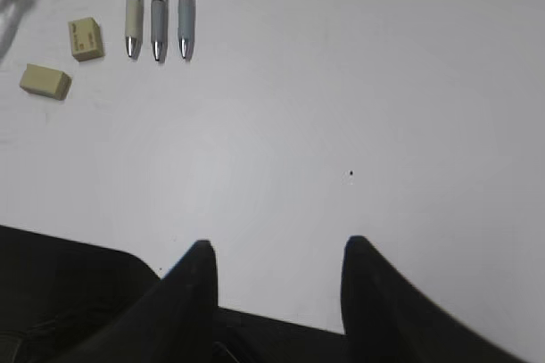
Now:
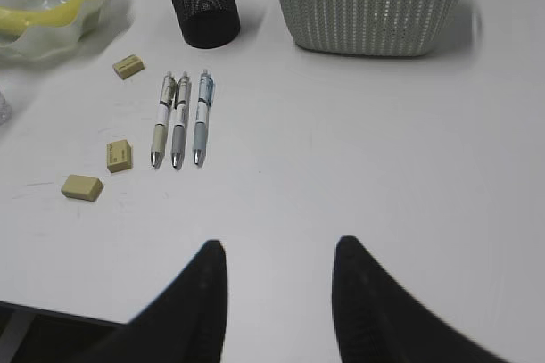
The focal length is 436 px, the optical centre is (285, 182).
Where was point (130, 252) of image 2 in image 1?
[113, 168]
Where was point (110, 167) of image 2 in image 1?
[76, 55]
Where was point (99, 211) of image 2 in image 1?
[69, 113]
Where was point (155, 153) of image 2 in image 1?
[131, 40]
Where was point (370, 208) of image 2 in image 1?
[388, 129]
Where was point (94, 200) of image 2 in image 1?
[61, 98]
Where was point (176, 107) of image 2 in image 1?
out of view
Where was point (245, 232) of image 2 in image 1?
[245, 150]
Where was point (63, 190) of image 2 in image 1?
[23, 85]
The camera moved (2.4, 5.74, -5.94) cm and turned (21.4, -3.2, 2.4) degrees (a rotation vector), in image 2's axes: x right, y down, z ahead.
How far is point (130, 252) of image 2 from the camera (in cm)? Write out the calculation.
Same point in image 1: (113, 168)
Lens distortion: small
Without the rotation = (113, 168) rotated by (-21.4, 3.2, -2.4) degrees = (134, 343)
Shift in y = 343 - 252 = 91 px
Pixels from centre = 343 - 182 = 161 px
Depth = (focal length × move down - pixels from centre × move ahead) / shift = (436 × 5.74 - 161 × (-5.94)) / 91 = (2502.64 - (-956.34)) / 91 = 3458.98 / 91 = 38.0 cm
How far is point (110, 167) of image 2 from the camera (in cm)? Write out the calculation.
Same point in image 1: (76, 55)
Lens distortion: small
Without the rotation = (76, 55) rotated by (-21.4, 3.2, -2.4) degrees = (110, 230)
Shift in y = 230 - 167 = 63 px
Pixels from centre = 230 - 182 = 48 px
Depth = (focal length × move down - pixels from centre × move ahead) / shift = (436 × 5.74 - 48 × (-5.94)) / 63 = (2502.64 - (-285.12)) / 63 = 2787.76 / 63 = 44.3 cm
